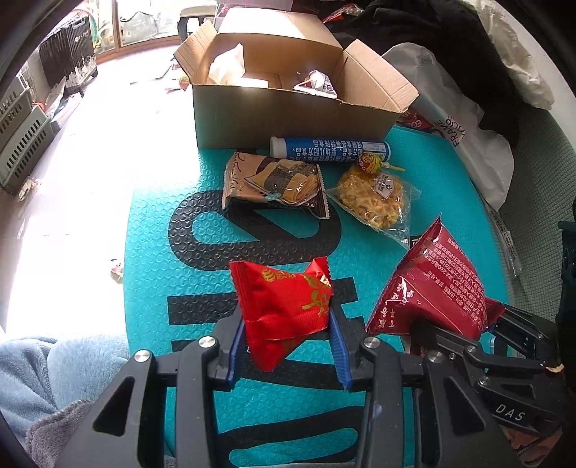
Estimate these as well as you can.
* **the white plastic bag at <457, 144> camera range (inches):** 14
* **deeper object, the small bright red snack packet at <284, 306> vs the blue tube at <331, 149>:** blue tube
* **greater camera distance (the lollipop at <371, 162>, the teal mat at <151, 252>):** lollipop
